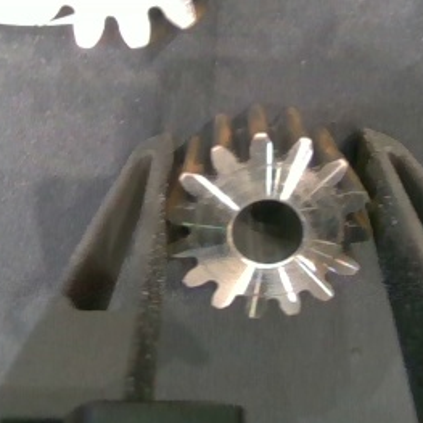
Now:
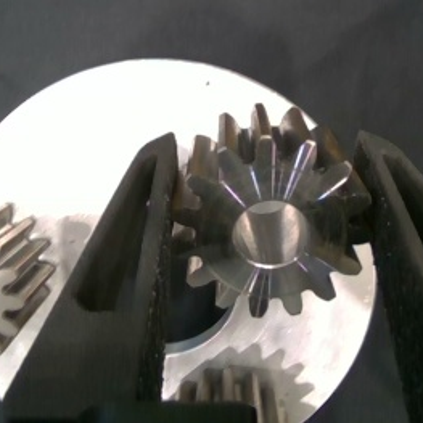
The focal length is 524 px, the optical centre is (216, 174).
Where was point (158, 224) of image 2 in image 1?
on the gripper
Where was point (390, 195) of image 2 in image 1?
on the gripper
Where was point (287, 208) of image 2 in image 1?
moved
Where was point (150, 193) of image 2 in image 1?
on the gripper
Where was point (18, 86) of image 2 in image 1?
out of view
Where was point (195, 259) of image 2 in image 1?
on the gripper
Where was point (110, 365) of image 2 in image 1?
on the gripper
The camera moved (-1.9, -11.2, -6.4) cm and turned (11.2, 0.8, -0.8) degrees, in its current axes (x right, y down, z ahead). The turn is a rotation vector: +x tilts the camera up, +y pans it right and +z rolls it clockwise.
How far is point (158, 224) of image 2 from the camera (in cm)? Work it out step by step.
Same point in image 1: it moves with the camera, so can't triangulate
Depth ≈ 9.4 cm
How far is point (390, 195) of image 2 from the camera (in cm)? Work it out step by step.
Same point in image 1: it moves with the camera, so can't triangulate
Depth ≈ 9.8 cm
